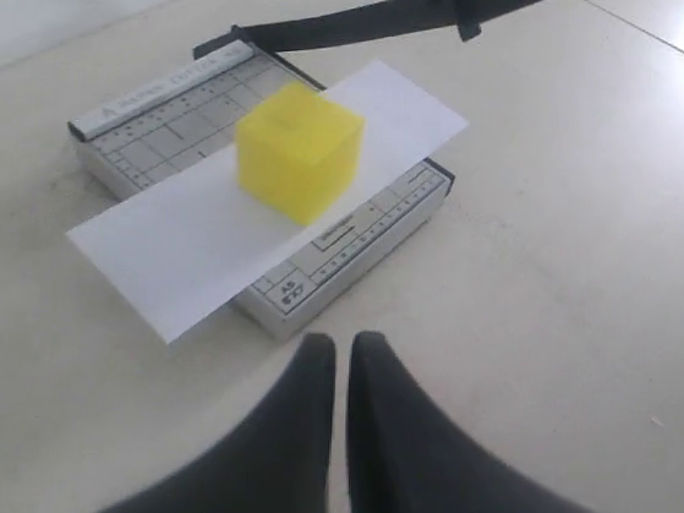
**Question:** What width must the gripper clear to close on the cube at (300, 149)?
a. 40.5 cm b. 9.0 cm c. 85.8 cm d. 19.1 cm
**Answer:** b

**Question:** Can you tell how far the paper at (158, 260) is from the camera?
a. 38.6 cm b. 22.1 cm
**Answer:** a

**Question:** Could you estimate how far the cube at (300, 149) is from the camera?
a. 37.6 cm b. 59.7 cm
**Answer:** a

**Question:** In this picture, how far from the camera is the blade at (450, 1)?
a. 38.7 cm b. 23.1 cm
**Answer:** a

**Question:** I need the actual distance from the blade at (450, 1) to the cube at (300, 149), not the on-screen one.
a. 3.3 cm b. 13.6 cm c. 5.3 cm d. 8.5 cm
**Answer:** b

